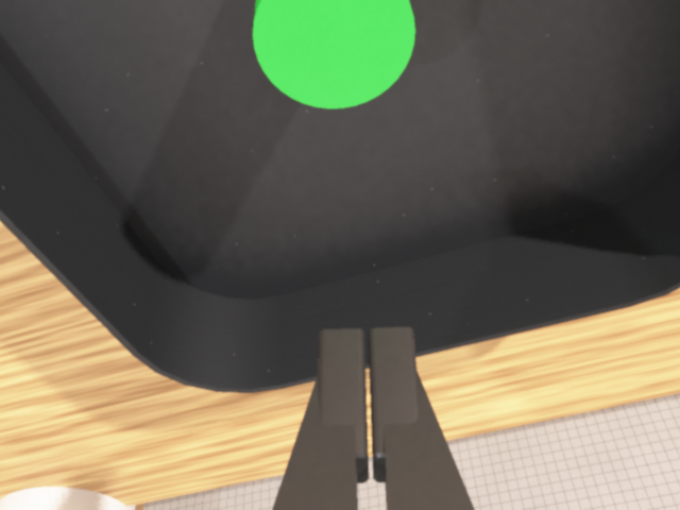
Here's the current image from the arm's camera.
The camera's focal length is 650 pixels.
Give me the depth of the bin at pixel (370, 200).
About 0.255m.
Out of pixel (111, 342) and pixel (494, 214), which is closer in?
Pixel (494, 214).
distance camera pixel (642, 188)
About 0.258m.
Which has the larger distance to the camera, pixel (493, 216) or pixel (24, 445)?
Pixel (24, 445).
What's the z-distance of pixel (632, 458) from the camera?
About 0.568m.
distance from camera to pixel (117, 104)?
About 0.219m.
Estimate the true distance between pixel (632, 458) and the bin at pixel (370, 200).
About 0.445m.
